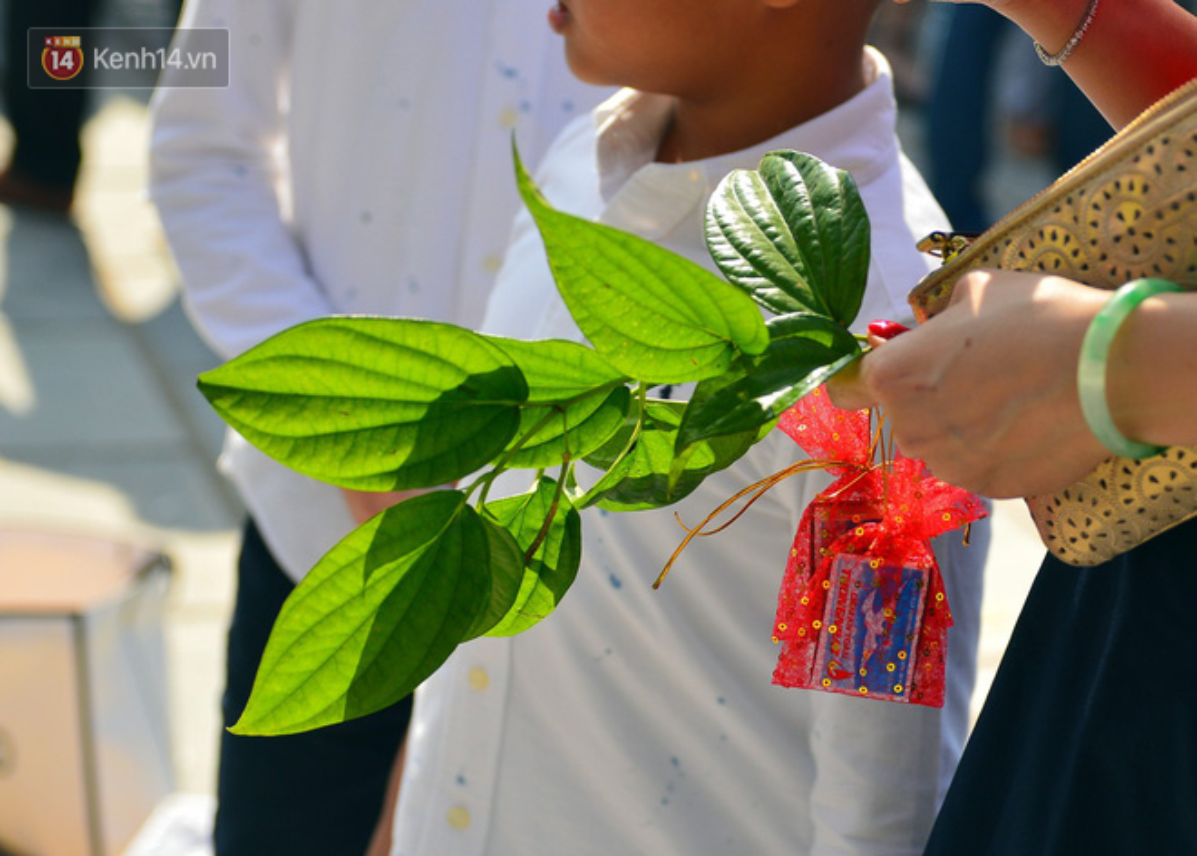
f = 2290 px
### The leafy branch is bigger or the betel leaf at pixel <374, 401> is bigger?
leafy branch

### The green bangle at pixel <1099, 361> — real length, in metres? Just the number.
0.059

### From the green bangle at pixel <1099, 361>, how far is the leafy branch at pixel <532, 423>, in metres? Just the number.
0.224

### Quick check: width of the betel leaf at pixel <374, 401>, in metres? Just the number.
0.066

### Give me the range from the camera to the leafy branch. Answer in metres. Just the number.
0.915

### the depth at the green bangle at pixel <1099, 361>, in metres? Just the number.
0.838

